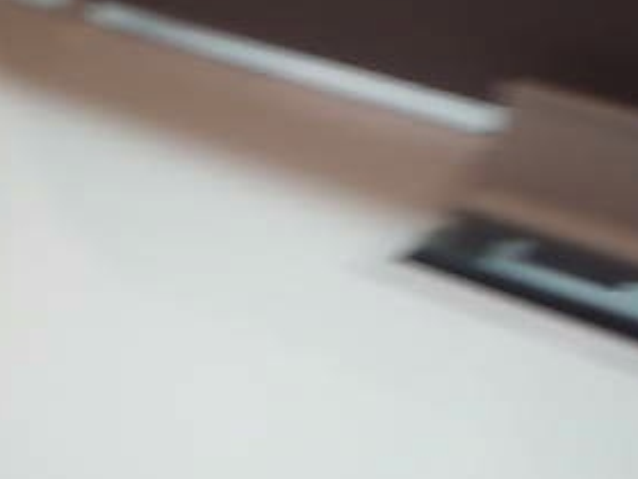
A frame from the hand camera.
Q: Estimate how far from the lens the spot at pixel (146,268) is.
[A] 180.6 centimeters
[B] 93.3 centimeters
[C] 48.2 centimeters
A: [C]
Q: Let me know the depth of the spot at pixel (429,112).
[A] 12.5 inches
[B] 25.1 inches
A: [B]
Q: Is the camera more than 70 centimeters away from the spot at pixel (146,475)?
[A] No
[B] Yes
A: [A]
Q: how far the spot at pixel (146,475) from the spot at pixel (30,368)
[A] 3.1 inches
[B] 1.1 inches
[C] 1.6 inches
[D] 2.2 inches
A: [A]
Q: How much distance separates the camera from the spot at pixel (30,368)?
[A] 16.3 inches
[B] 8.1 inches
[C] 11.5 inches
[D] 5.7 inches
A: [A]
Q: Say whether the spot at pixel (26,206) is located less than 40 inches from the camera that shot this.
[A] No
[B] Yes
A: [B]
